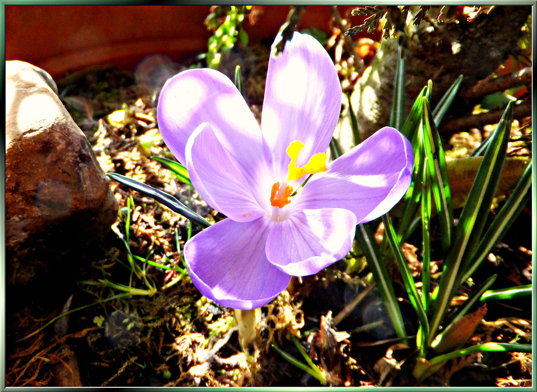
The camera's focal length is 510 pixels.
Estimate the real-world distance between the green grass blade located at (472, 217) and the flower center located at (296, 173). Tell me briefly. 5.0cm
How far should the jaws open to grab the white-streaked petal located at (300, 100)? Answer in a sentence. I'd estimate 2.1cm.
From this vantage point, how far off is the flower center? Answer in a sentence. It's roughly 14.0cm from the lens.
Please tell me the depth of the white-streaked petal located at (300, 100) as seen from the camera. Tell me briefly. 14.4cm, roughly.
